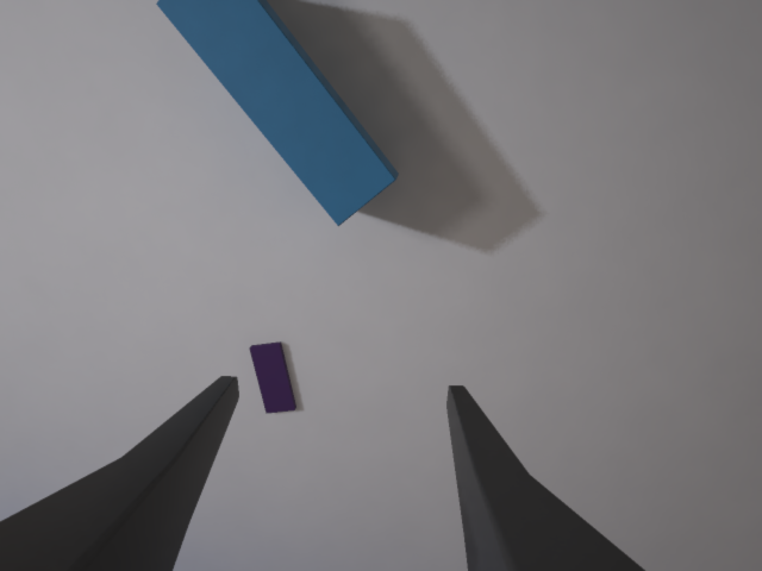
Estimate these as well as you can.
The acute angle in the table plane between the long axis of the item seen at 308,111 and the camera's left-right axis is 51 degrees.
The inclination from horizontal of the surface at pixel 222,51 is 0 degrees.
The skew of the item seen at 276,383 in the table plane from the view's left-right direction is 81 degrees.
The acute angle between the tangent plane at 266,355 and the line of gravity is 90 degrees.
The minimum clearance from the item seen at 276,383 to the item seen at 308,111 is 15.7 cm.
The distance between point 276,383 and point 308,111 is 28.5 cm.
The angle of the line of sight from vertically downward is 17 degrees.
